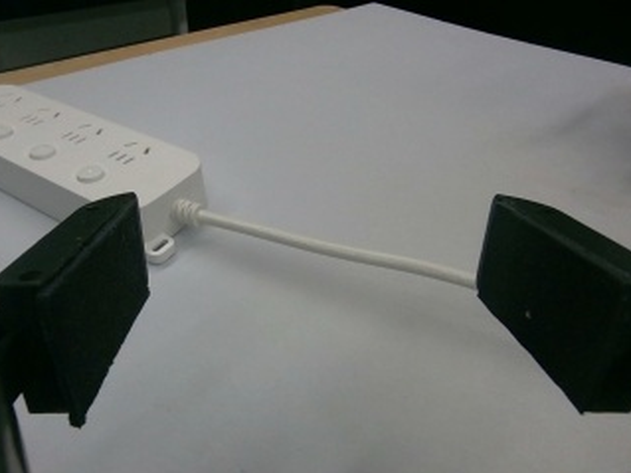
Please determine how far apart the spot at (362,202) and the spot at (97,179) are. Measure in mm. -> About 163 mm.
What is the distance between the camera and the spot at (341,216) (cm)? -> About 27.4 cm.
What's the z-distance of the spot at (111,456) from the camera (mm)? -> About 153 mm.
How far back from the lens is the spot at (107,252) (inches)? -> About 3.2 in.
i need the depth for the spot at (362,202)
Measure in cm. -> About 28.7 cm.
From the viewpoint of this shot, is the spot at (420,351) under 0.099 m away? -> No.
